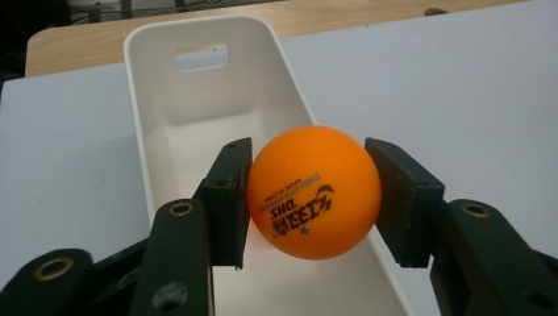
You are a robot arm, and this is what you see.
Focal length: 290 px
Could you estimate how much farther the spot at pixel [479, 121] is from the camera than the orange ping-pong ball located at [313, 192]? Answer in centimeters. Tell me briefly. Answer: Something like 22.9 centimetres.
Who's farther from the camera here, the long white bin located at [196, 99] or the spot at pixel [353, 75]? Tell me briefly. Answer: The spot at pixel [353, 75] lies farther out.
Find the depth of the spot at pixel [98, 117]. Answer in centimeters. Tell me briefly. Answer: 26.4 centimetres from the camera.
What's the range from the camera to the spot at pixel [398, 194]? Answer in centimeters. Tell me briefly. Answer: Roughly 8.0 centimetres from the viewpoint.
